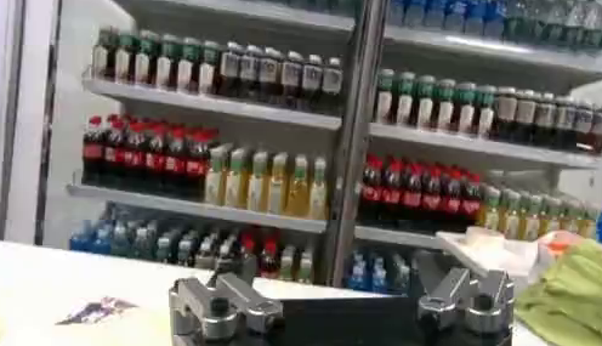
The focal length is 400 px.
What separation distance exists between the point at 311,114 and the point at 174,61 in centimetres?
50.7

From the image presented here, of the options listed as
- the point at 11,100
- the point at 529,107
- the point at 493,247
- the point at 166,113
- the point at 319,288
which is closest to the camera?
the point at 319,288

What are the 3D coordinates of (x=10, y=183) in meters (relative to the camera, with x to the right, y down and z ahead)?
(-1.436, 0.055, 2.076)

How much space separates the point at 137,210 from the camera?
1.640 meters

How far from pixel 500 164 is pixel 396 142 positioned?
466 mm

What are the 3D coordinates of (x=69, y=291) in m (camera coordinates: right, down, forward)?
(-0.286, 0.147, 0.513)

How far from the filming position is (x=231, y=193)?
4.605 ft

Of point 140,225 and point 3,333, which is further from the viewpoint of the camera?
point 140,225

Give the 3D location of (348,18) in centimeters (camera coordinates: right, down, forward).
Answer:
(16.7, -53.0, 138.1)

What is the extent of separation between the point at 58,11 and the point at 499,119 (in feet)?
4.859

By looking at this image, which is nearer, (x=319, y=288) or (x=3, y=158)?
(x=319, y=288)

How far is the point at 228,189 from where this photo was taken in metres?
1.404

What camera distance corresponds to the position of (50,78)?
1.293 meters

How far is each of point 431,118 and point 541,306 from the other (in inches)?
34.51

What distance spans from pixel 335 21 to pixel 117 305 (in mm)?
1162

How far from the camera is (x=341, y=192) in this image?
4.209 ft

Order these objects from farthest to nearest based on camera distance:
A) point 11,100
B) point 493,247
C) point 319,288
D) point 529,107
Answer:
1. point 11,100
2. point 529,107
3. point 493,247
4. point 319,288

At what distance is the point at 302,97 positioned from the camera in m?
1.421

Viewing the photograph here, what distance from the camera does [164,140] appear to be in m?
1.423

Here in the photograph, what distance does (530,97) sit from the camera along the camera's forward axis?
136.7cm

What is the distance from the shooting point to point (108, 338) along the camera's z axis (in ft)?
1.386

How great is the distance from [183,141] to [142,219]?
39.0 centimetres
